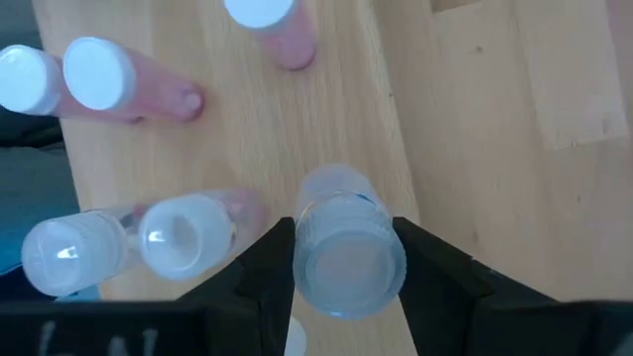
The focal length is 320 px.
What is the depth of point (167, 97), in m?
0.15
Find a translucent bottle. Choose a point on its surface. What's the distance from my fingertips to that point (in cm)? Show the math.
Where the fingertips would meet: at (346, 233), depth ≈ 10.9 cm
Translucent bottle: at (350, 258), depth ≈ 8.7 cm
Ahead = object depth − fingertip depth = 8.7 − 10.9 = -2.2 cm
Right of the fingertips ≈ -0.1 cm
Down from the fingertips ≈ 0.3 cm
Distance = √(ahead² + right² + down²) = √((-2.2)² + (-0.1)² + 0.3²) = 2.2 cm
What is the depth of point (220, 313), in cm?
4.1
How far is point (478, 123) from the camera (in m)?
0.20
